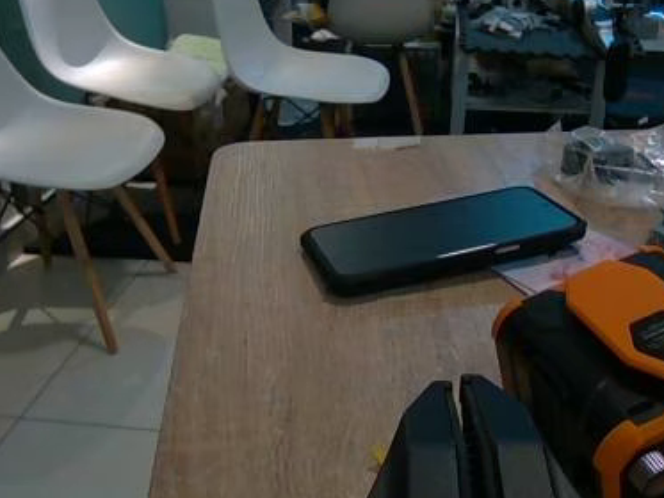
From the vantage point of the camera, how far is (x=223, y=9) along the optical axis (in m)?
1.611

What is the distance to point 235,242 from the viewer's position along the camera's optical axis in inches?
17.67

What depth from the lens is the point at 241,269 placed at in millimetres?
418

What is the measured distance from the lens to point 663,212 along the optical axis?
0.458 m

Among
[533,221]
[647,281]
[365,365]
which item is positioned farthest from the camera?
[533,221]

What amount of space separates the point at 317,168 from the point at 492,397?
1.552ft

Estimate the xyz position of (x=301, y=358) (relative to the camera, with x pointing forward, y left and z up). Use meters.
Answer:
(0.339, 0.014, -0.051)

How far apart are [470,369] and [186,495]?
0.137 meters

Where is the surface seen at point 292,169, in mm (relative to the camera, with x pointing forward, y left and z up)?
(554, 28, 57)

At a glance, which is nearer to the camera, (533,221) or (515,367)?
(515,367)

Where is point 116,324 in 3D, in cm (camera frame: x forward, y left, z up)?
(147.2, 42.3, -15.2)

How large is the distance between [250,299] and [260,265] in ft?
0.128

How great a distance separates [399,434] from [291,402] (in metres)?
0.229

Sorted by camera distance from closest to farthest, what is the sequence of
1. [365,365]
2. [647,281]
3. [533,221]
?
[647,281]
[365,365]
[533,221]

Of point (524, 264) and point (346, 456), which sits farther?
point (524, 264)

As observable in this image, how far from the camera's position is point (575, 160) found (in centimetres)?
52.3

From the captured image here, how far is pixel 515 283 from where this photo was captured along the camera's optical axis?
398 millimetres

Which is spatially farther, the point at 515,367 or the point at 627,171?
the point at 627,171

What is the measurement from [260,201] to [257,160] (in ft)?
0.249

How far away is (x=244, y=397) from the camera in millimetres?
313

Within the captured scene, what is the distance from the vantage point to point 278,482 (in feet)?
0.875

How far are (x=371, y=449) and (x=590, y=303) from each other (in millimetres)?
101

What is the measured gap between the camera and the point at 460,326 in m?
0.363
